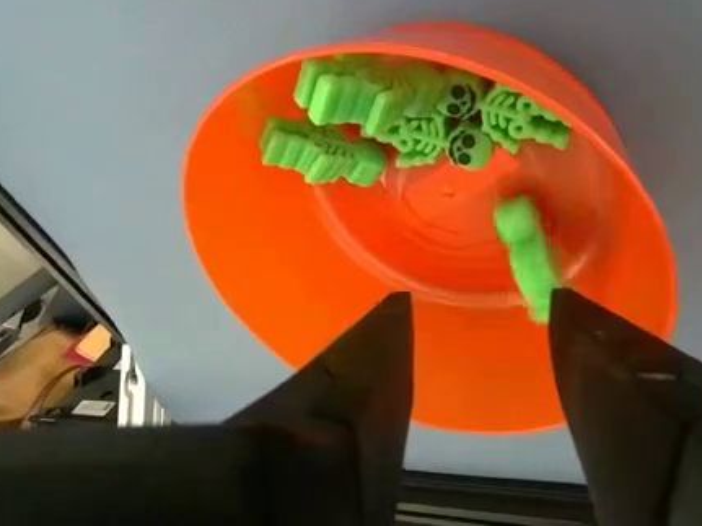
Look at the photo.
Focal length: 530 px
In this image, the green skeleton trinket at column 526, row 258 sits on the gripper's right.
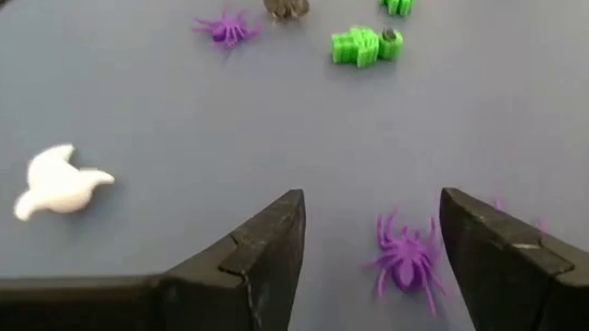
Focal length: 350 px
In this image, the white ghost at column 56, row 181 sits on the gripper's left.
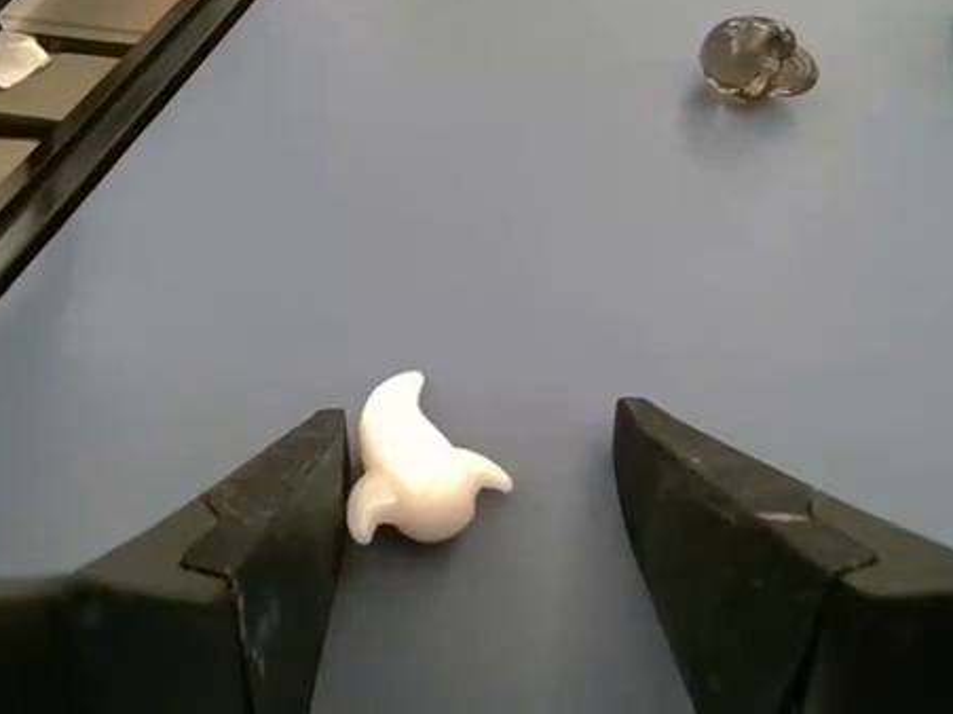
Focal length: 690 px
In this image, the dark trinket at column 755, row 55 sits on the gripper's right.
